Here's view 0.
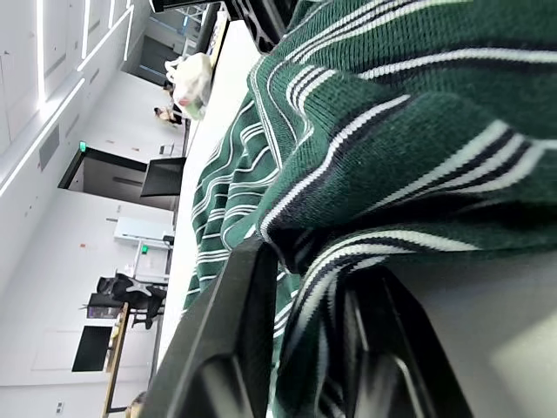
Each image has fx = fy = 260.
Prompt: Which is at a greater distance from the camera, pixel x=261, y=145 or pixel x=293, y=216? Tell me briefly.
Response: Pixel x=261, y=145, I'd say.

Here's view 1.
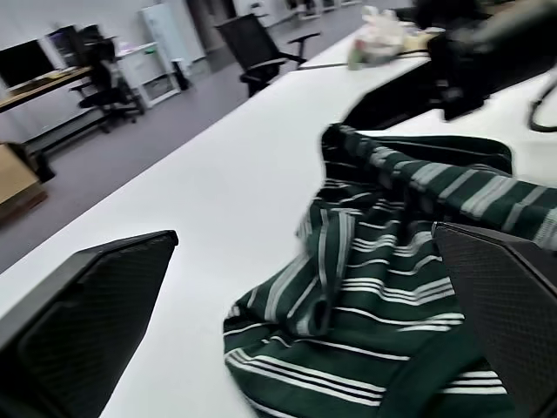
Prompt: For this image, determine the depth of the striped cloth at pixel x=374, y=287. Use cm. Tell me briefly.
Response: It's about 19.7 cm away.

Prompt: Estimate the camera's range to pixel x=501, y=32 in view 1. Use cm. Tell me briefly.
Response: 16.4 cm, roughly.

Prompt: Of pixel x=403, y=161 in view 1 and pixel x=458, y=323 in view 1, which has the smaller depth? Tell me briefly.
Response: pixel x=458, y=323 in view 1

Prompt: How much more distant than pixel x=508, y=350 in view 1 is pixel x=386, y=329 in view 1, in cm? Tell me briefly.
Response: My estimate is 11.9 cm.

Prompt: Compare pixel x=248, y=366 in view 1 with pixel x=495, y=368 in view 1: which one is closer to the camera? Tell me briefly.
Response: The nearer one is pixel x=495, y=368 in view 1.

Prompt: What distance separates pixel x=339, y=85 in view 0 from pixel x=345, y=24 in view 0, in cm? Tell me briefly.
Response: That's roughly 2.9 cm.

